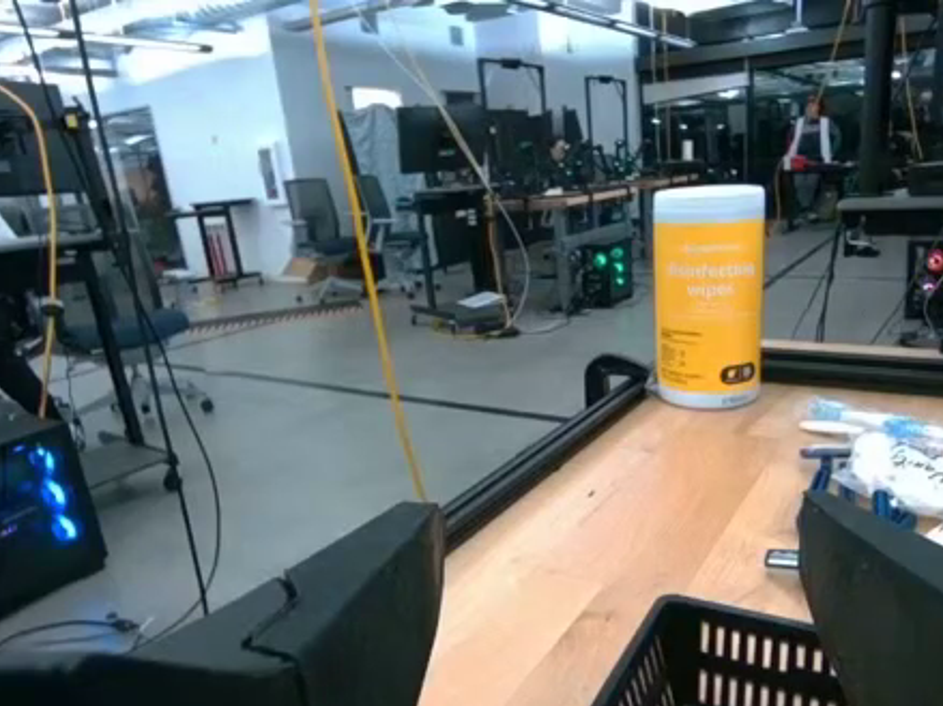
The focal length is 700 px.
How big a vertical shift, in the end effector's frame, aims the gripper at the black tray at (718, 700)? Down 0.181 metres.
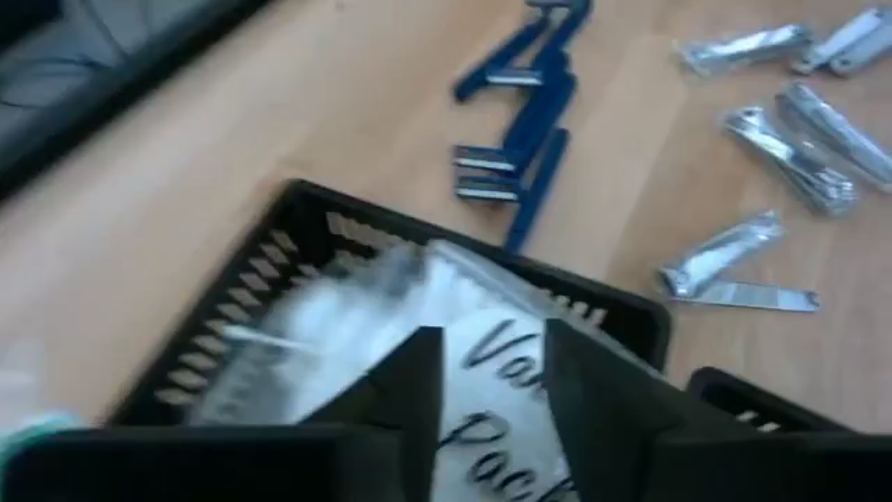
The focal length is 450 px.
How big a vertical shift, in the end effector's frame, aims the gripper at the black tray at (321, 225)? Up 0.005 metres.
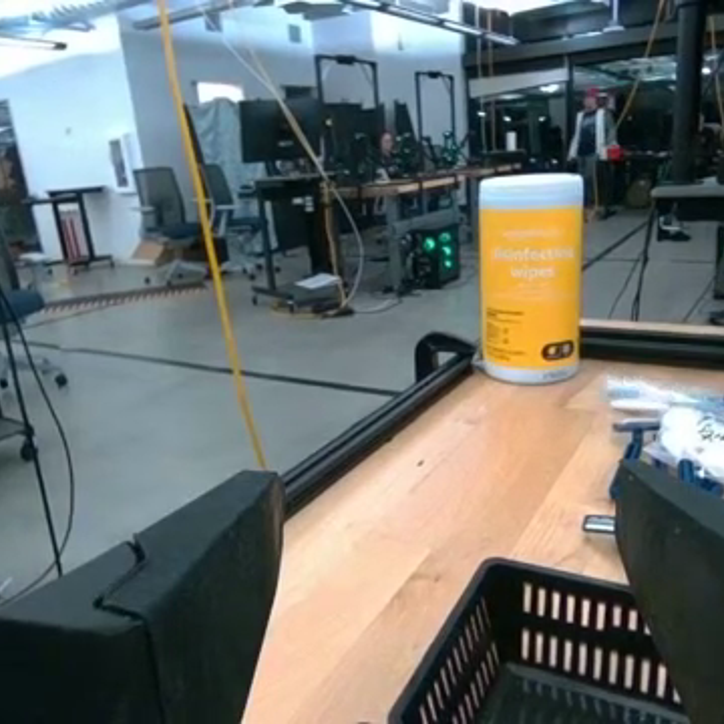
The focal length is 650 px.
How big a vertical shift, in the end effector's frame, aims the gripper at the black tray at (539, 656)? Down 0.181 metres.
